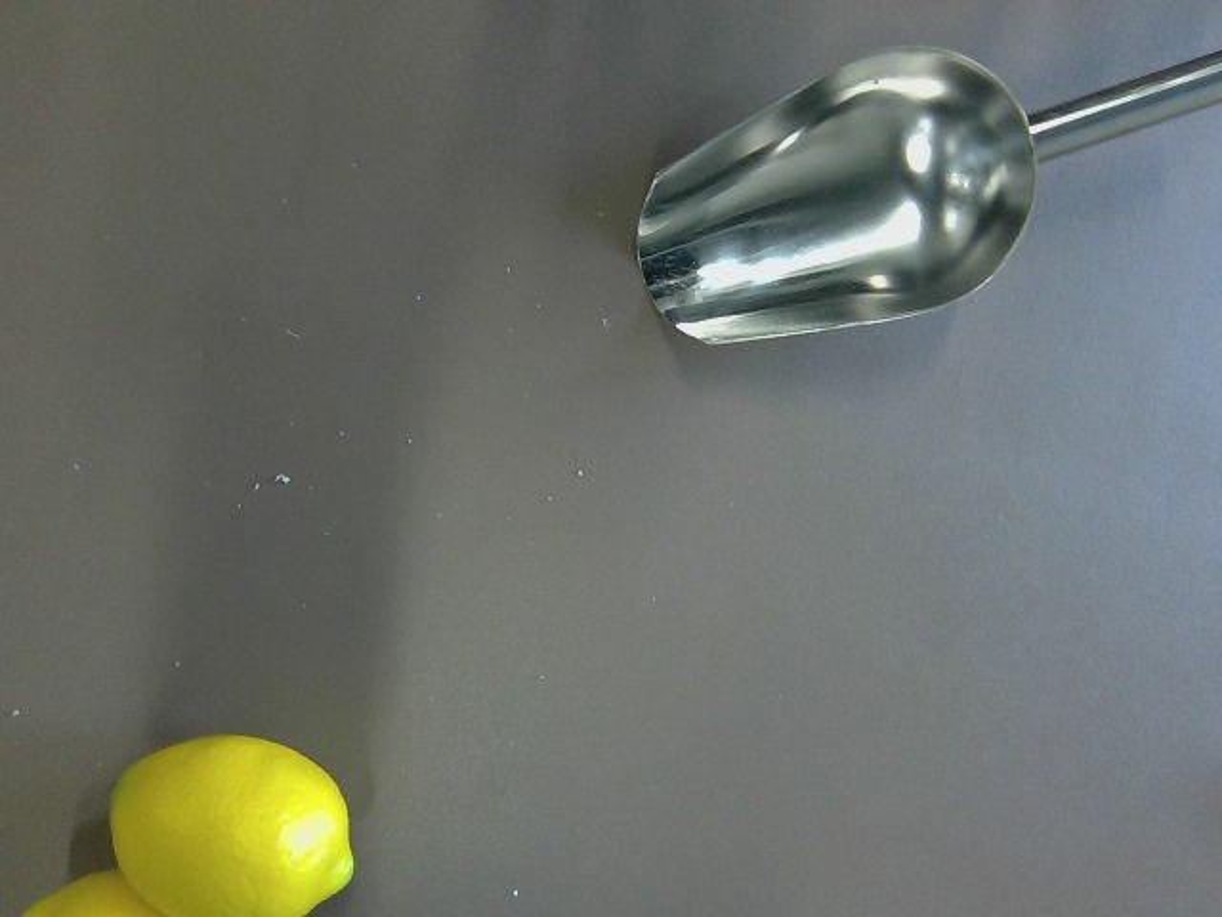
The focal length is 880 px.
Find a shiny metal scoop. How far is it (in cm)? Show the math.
Pixel: (863, 201)
Edges: (877, 56), (987, 277)
Size in the image = sqrt((987 - 877)^2 + (277 - 56)^2) = 247 px
True size ≈ 9.2 cm
Distance from the camera = focal length * true size / size in the image = 880 * 9.2 / 247 = 32.8 cm
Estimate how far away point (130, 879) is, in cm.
30.9
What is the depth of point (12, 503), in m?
0.345
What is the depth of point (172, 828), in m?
0.305
